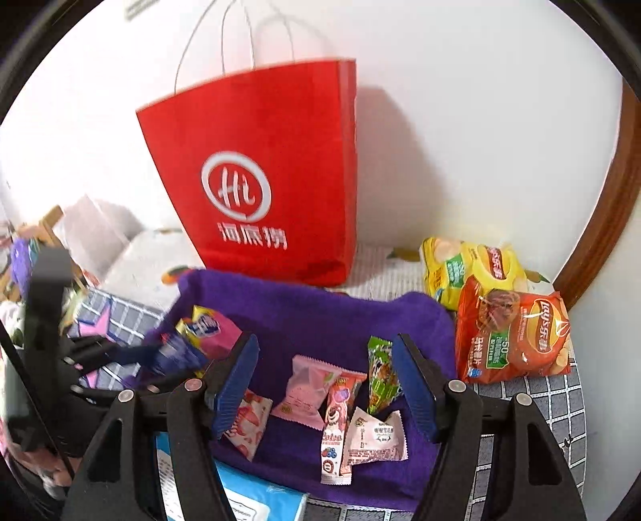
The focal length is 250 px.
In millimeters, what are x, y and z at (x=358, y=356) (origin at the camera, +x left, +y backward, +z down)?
(-36, -259, 93)

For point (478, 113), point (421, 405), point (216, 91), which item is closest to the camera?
point (421, 405)

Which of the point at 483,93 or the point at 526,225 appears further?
the point at 526,225

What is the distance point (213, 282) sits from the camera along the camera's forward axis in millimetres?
312

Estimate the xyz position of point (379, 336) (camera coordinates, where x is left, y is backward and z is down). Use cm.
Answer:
(-6.1, -26.6, 7.2)

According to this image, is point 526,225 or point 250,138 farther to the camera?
point 526,225

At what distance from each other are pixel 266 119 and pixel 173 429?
0.209 meters

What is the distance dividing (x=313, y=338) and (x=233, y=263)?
0.155 metres

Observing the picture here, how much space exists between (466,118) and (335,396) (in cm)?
35.6

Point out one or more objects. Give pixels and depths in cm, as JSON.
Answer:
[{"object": "red paper bag", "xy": [261, 176], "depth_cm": 21.4}, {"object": "pink packet", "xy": [307, 391], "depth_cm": 22.0}]

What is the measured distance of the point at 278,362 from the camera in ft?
0.856

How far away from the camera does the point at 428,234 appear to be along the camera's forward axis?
1.216 ft

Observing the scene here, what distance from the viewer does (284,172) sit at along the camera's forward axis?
0.208 metres

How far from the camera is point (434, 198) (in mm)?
324

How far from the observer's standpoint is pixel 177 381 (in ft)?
0.505

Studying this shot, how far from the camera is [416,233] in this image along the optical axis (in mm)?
374

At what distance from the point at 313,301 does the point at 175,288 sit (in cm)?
24.1

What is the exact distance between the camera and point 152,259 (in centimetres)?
39.9
